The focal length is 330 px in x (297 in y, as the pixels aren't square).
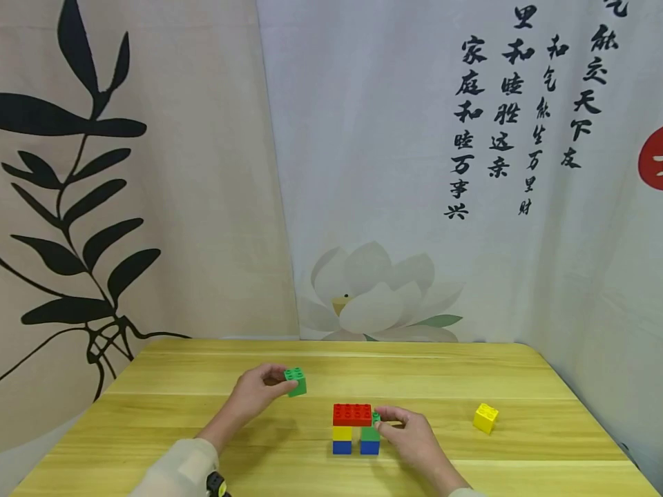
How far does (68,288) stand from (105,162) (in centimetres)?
26.3

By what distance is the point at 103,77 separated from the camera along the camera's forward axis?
587 mm

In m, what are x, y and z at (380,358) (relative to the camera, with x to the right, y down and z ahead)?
(0.120, 0.295, 0.793)

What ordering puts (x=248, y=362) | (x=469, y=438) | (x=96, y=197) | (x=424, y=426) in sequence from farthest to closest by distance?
(x=248, y=362) → (x=96, y=197) → (x=469, y=438) → (x=424, y=426)

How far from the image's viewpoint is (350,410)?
1.771 ft

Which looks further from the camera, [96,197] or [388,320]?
[388,320]

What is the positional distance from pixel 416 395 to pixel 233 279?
1.621 feet

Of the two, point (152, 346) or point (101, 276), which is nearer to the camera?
point (101, 276)

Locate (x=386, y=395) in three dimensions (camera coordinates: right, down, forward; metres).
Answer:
(0.117, 0.344, 0.692)

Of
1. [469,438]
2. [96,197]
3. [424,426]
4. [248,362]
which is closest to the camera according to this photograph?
[424,426]

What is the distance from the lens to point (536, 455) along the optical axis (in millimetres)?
559

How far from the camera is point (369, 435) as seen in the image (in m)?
0.547

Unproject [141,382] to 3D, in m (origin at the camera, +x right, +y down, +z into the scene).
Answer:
(-0.403, 0.316, 0.722)

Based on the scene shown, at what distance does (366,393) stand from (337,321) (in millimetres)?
200

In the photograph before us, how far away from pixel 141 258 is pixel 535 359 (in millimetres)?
959

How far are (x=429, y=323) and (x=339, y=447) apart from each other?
397 mm

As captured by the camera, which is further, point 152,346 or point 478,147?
point 152,346

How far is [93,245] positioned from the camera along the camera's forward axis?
0.675 m

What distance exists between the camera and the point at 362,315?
0.821 m

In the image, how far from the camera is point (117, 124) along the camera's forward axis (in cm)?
61.4

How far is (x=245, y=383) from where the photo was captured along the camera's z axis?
1.691 feet

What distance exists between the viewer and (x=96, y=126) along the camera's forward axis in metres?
0.610

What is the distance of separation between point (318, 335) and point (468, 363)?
0.374m
